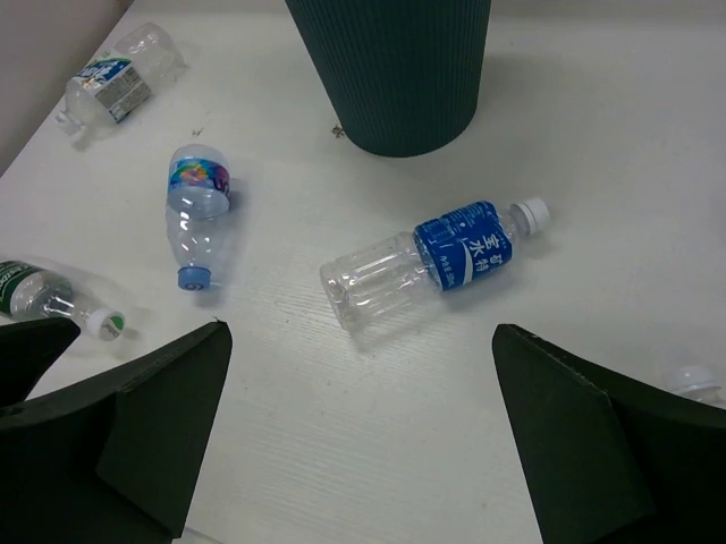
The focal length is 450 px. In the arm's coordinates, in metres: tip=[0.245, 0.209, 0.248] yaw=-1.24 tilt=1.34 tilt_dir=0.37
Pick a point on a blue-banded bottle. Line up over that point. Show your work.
Blue-banded bottle: at (437, 264)
Where the gripper would land: (418, 434)
Offset right in the picture ≈ 0.028 m
Offset up in the picture ≈ 0.127 m
Picture right, in the arm's axes = (cos(yaw), sin(yaw)) = (cos(-1.24), sin(-1.24)) = (0.325, -0.946)
Picture up, in the arm's axes = (-sin(yaw), cos(yaw)) = (0.946, 0.325)
Move = offset right × picture right + offset up × picture up = 0.028 × (0.325, -0.946) + 0.127 × (0.946, 0.325) = (0.129, 0.015) m
Target = tip + move = (0.245, 0.209) + (0.129, 0.015) = (0.374, 0.224) m
Distance to move = √(0.129² + 0.015²) = 0.130 m
Already lined up (within 0.02 m)? 0.130 ≥ 0.02, so no
